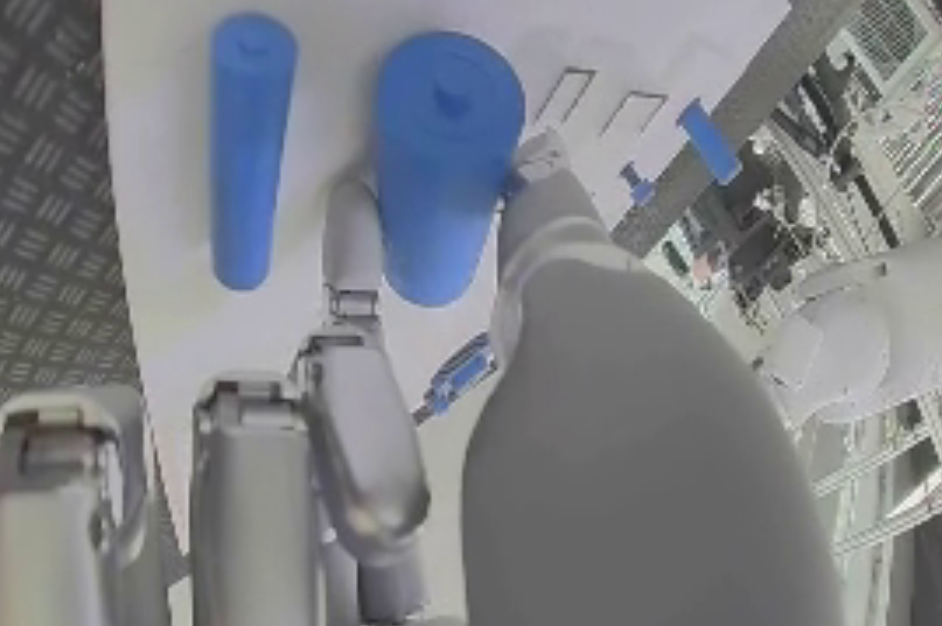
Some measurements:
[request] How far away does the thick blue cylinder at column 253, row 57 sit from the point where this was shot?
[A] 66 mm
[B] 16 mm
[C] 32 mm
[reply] A
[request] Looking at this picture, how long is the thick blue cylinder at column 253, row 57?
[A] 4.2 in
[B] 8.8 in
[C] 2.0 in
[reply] C
